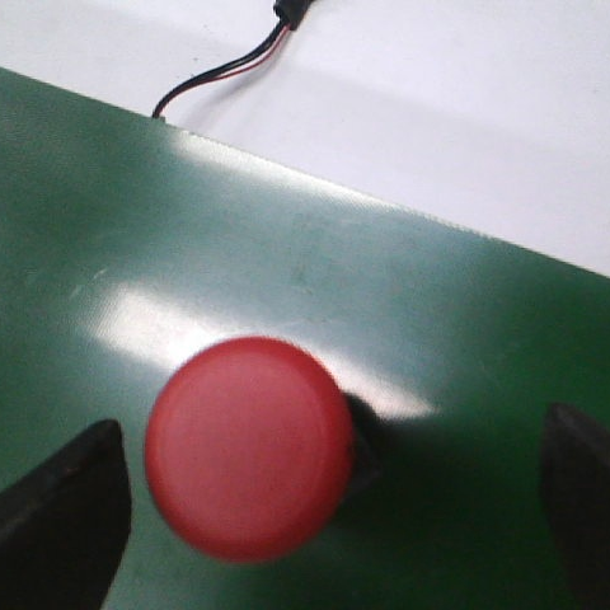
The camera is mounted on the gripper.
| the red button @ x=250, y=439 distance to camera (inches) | 4 |
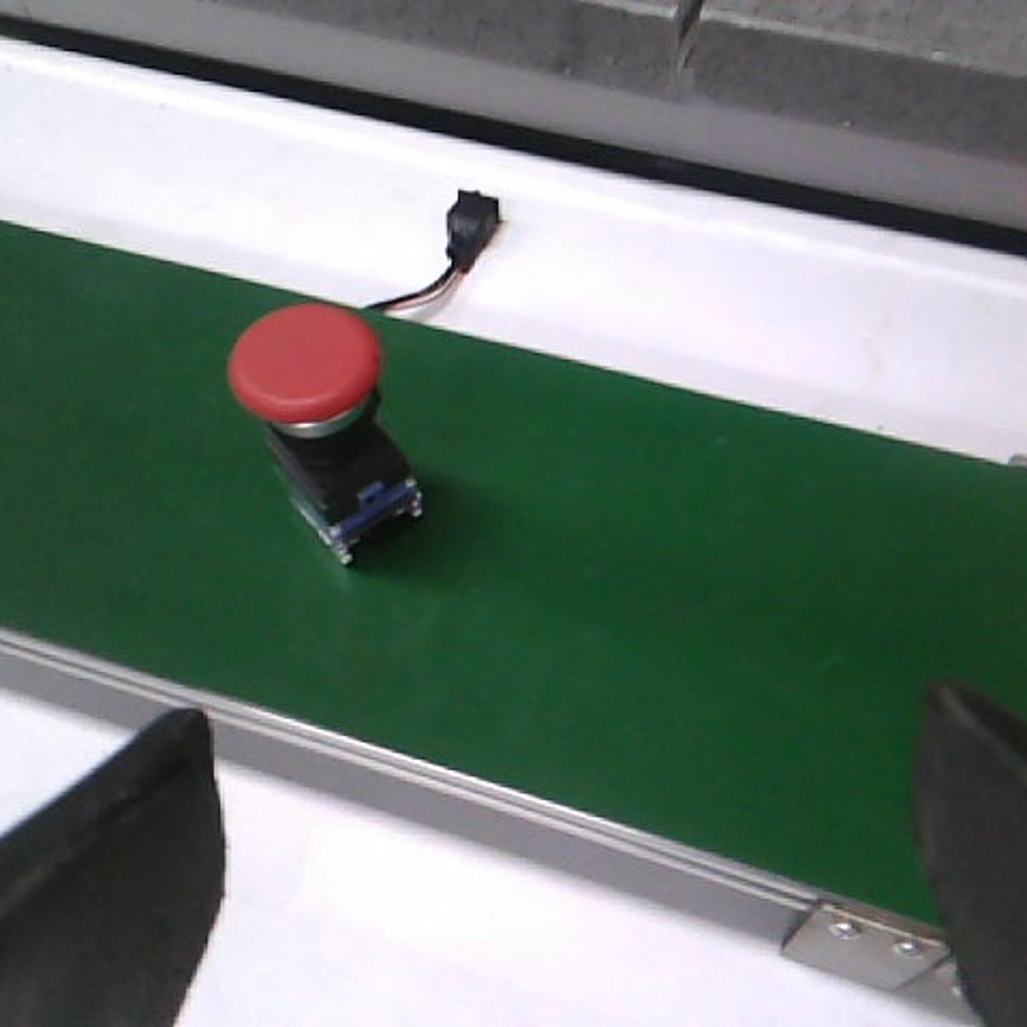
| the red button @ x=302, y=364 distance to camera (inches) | 10 |
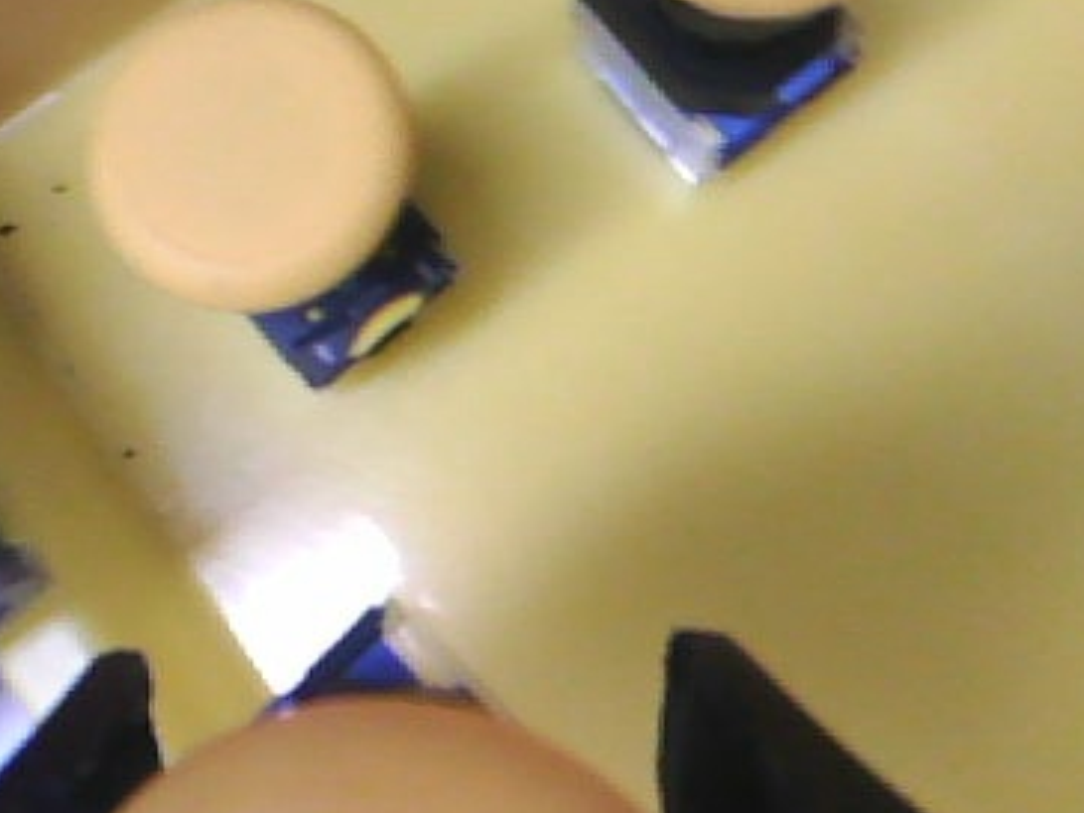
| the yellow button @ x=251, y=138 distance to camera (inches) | 7 |
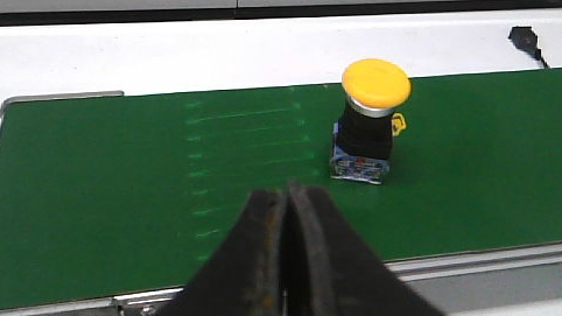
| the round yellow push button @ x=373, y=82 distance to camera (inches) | 13 |
